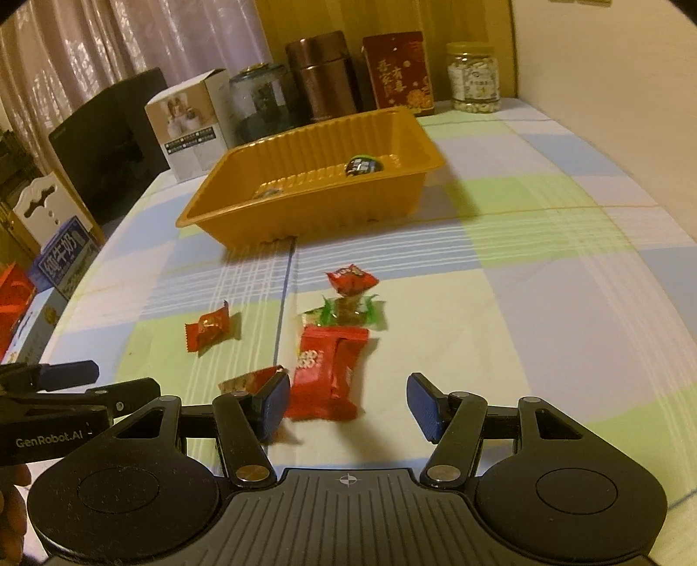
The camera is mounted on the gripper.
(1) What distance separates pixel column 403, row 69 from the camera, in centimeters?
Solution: It's 45.5 centimeters away.
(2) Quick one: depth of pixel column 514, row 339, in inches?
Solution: Around 8.0 inches.
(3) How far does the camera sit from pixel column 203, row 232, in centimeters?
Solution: Somewhere near 39.7 centimeters.
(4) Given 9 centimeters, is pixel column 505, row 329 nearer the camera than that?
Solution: no
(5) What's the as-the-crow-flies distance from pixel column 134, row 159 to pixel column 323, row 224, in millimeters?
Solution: Around 715 millimeters, point to point.
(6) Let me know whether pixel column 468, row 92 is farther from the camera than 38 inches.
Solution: no
